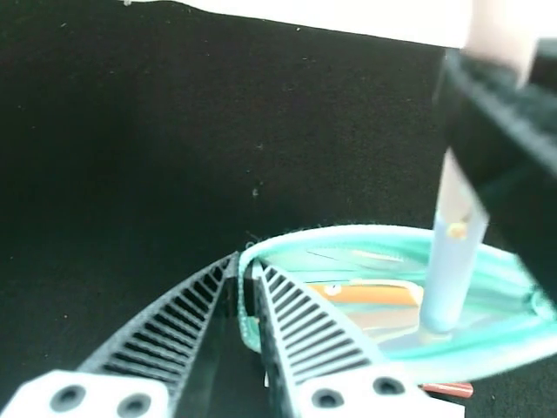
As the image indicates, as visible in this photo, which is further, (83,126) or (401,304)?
(83,126)

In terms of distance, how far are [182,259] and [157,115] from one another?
105mm

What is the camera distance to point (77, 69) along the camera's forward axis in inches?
11.15

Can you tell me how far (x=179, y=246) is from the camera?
0.897ft

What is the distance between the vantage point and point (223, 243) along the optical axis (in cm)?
27.6

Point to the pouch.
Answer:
[347, 248]

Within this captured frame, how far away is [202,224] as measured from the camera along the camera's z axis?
0.278 metres

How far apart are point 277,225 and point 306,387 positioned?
0.209 meters

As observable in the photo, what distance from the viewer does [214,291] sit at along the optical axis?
11.7cm

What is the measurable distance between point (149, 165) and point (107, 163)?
0.028 m

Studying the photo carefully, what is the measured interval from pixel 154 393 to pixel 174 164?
225mm

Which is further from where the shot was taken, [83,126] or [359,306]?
[83,126]

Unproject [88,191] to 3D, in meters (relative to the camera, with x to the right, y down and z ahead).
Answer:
(-0.124, -0.008, 0.273)

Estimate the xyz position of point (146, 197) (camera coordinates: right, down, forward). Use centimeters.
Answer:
(-8.6, -0.4, 27.7)

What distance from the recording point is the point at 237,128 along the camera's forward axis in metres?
0.290

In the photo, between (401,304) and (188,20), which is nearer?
(401,304)

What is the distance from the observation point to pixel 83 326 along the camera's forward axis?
26.0 centimetres

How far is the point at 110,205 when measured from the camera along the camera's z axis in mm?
273
